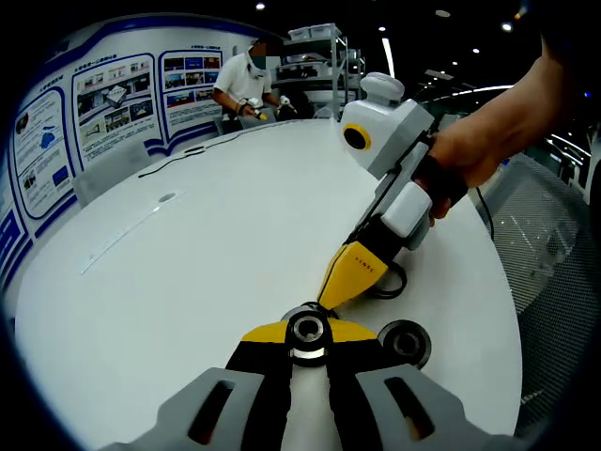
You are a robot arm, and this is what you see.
[request] Checking: how far is the surface at (241, 78) from my camera right now?
A. 1049 mm
B. 2210 mm
C. 498 mm
D. 4657 mm
[reply] A
[request] Camera-to-metal wheel at (309, 331) range?
A. 128 mm
B. 71 mm
[reply] A
[request] Which one's nearer, the surface at (224, 212) or the surface at (236, 249)?
A. the surface at (224, 212)
B. the surface at (236, 249)
[reply] B
[request] What's the depth of the surface at (261, 318) in this frame?
A. 48 mm
B. 145 mm
C. 83 mm
D. 253 mm
[reply] B
[request] For this image, is the camera closer to the surface at (401, 202) or not, when compared with the surface at (200, 128)?
A. Yes
B. No
[reply] A
[request] What's the straight distance from the surface at (224, 212) over to the surface at (261, 318)?
A. 188 mm
B. 105 mm
[reply] A
[request] Give the 3D distance separating the metal wheel at (309, 331) and the surface at (236, 249).
A. 127 mm
B. 213 mm
[reply] A
[request] Distance from the surface at (401, 202) to the surface at (245, 85)?
A. 1505 mm
B. 687 mm
C. 313 mm
D. 143 mm
[reply] A
